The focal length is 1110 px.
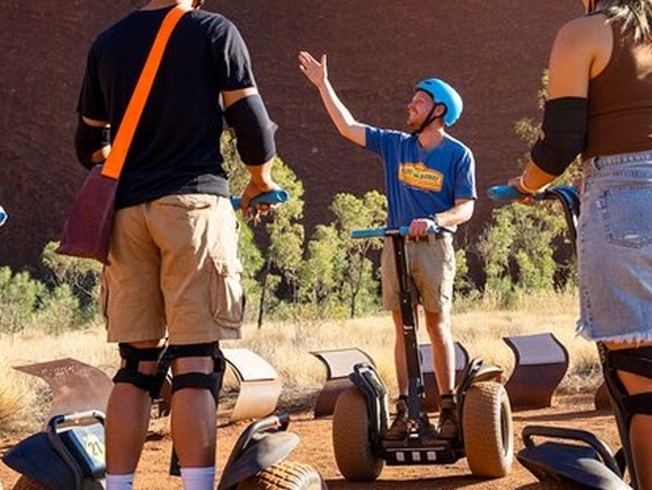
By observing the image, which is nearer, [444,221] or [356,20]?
[444,221]

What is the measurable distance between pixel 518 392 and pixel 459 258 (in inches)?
933

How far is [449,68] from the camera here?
49.5 metres

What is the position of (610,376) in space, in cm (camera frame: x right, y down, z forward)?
(90, 41, 349)

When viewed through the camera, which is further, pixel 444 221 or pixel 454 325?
pixel 454 325

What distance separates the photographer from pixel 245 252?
29503mm

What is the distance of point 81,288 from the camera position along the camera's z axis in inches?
1349

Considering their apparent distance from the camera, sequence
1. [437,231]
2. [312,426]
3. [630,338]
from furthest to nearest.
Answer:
[312,426] > [437,231] > [630,338]

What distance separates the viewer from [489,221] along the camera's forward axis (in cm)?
4366

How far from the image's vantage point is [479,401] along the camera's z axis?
6.79 metres

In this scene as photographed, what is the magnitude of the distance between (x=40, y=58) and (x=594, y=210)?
4804cm

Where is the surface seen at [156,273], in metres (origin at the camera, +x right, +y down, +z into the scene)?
(-0.61, 0.10, 3.99)

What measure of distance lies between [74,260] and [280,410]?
23977mm

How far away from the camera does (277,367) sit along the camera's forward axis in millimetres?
13519

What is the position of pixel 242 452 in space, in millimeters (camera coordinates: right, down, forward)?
(-294, 726, 3904)

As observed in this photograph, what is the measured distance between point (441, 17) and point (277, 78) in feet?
28.0

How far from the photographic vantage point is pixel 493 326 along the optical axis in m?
18.6

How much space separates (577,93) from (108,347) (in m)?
14.0

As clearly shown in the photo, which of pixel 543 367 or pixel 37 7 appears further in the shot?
pixel 37 7

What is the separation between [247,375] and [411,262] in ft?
10.6

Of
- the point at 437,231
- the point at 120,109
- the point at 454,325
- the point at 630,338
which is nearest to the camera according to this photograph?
the point at 630,338

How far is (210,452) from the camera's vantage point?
3.86 meters

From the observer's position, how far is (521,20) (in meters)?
50.9
